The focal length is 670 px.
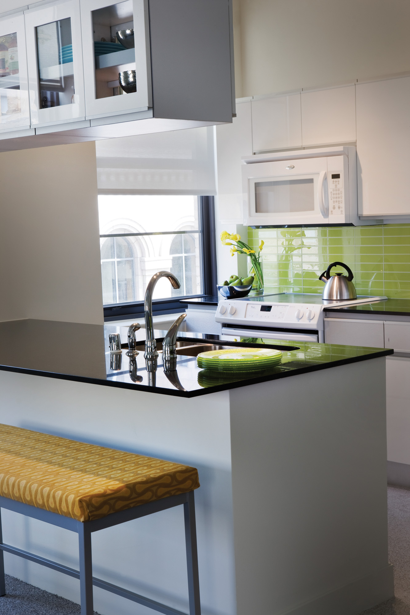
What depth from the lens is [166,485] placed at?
76.5 inches

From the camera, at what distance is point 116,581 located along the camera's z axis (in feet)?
8.04

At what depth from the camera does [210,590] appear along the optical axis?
83.7 inches

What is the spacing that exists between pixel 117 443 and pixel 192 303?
2.63 m

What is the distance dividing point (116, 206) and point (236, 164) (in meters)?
0.92

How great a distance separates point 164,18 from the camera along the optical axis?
7.13 feet

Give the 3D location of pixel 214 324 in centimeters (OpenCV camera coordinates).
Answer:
(7, 12, 481)

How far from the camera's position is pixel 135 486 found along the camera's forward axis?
1.87m

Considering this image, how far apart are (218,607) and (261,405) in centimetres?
65

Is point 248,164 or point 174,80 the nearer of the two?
point 174,80

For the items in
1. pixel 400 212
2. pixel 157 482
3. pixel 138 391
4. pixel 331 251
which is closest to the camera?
pixel 157 482

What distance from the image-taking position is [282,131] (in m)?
4.50

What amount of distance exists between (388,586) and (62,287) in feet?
7.51

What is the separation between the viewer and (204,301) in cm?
493

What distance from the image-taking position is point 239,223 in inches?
192

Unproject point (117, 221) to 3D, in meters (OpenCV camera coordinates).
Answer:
(-0.64, -0.63, 4.88)

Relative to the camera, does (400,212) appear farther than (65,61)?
Yes

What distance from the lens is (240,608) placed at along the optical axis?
6.77ft

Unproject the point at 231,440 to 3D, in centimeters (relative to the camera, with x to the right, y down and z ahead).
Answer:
(8, 41, 205)

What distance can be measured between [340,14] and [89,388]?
3182 millimetres

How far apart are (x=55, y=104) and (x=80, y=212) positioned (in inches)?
56.3

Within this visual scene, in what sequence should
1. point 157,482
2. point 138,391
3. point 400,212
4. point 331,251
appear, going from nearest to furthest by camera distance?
1. point 157,482
2. point 138,391
3. point 400,212
4. point 331,251
